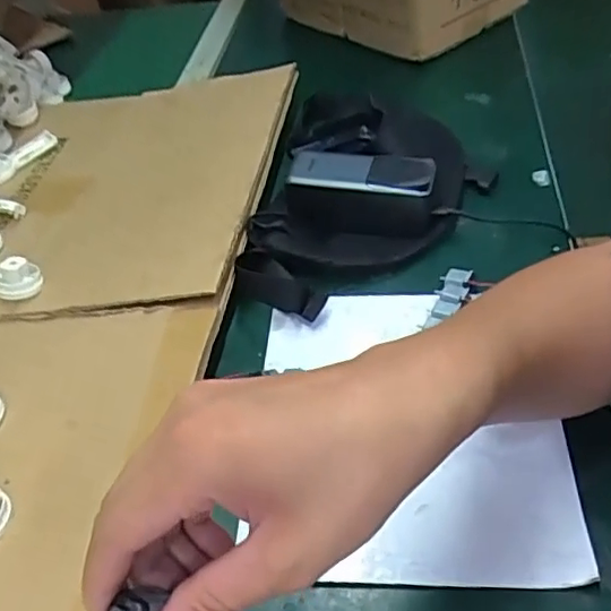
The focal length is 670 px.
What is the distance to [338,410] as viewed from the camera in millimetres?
234

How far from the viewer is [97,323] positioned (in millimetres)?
523

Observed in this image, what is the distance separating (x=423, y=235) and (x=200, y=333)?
0.22 meters

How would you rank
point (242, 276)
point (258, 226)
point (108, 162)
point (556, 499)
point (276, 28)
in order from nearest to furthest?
point (556, 499) < point (242, 276) < point (258, 226) < point (108, 162) < point (276, 28)

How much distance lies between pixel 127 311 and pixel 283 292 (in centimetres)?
12.3

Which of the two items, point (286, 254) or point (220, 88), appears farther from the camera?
point (220, 88)

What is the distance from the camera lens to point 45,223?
67.9 cm

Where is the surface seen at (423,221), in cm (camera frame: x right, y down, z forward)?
(10.5, -7.5, 59.3)

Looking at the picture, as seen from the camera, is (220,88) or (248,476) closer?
(248,476)

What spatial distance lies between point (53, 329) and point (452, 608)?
355 mm

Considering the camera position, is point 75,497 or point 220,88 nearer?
point 75,497

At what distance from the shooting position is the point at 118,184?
0.69 meters

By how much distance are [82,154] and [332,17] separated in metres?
0.40

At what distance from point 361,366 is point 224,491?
0.07 meters

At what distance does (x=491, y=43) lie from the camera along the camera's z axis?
3.092 ft

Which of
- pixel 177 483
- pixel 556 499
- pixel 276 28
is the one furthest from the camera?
pixel 276 28

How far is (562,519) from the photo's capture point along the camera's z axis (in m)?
0.39

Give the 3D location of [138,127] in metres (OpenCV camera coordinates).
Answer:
(-0.180, -0.192, 0.737)

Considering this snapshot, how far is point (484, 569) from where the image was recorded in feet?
1.23

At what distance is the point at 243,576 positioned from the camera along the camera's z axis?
231mm

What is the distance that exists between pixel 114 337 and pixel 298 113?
14.08 inches

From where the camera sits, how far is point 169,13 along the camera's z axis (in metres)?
1.16

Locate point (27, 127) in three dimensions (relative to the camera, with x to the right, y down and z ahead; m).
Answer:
(-0.333, -0.213, 0.820)
